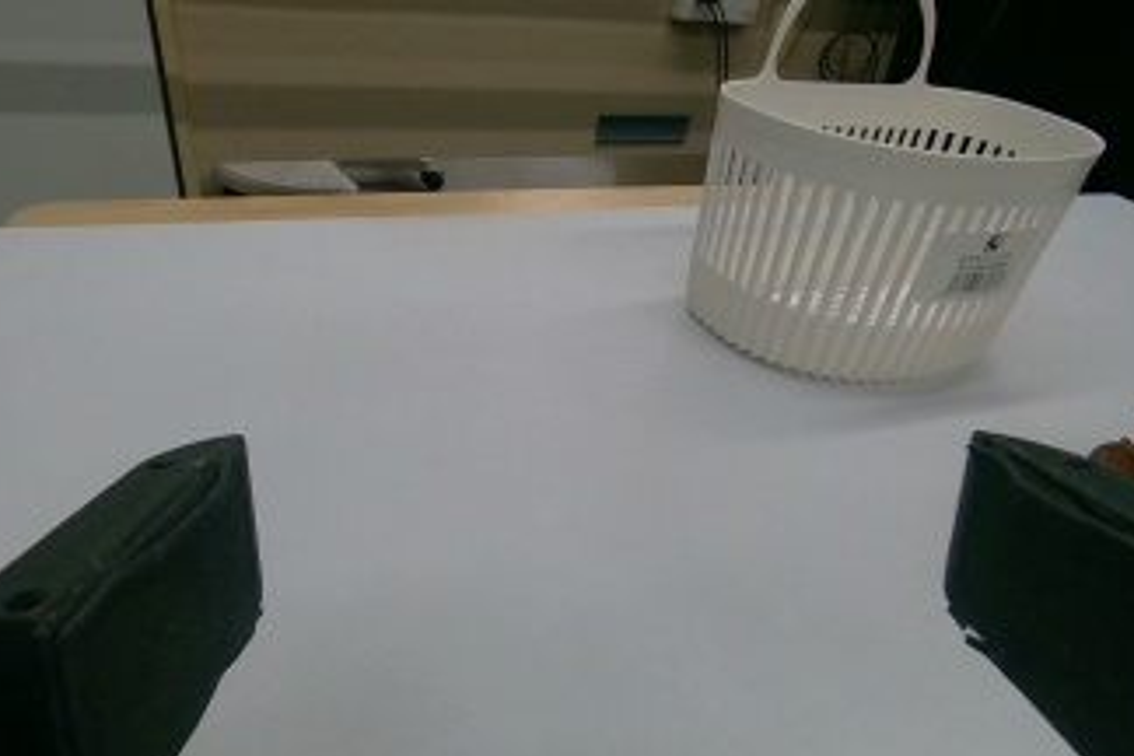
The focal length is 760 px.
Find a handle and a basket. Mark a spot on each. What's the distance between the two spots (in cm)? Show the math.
Handle: pixel (771, 57), depth ≈ 33.5 cm
Basket: pixel (890, 190), depth ≈ 27.5 cm
Gap in the image plane ≈ 8.1 cm
Depth gap = 33.5 - 27.5 = 6.0 cm
Total distance = √(gap in the image plane² + depth gap²) = √(8.1² + 6.0²) = 10.1 cm
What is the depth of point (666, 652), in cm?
20.5
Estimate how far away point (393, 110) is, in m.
1.425
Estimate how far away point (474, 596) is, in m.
0.215
